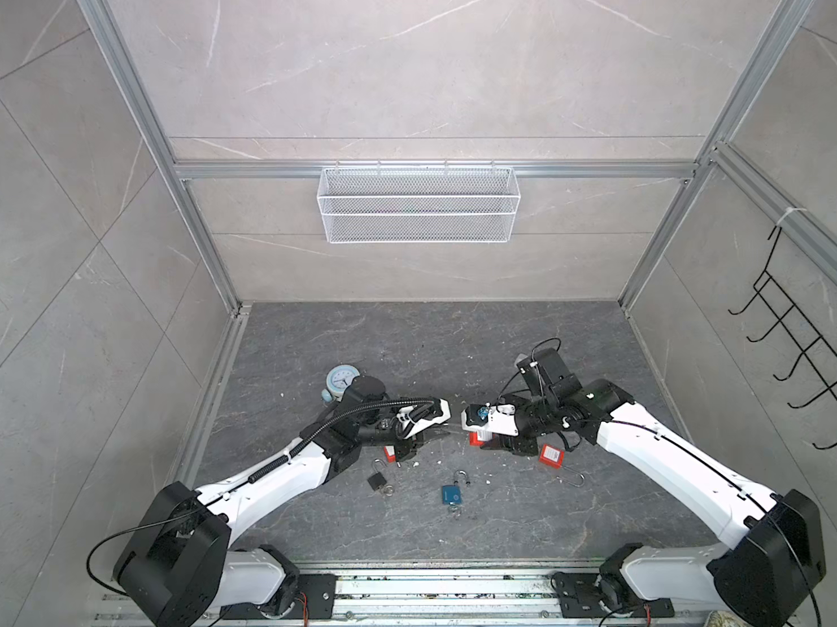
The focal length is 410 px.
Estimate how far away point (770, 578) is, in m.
0.396
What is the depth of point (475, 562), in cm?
80.8
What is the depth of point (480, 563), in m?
0.807
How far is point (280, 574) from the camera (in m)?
0.629
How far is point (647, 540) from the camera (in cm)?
82.1
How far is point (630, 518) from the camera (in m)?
0.845
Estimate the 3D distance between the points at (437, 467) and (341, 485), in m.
0.212
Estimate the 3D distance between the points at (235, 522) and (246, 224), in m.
0.824
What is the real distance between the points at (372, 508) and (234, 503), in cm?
44.5
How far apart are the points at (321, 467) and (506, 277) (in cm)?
83.3
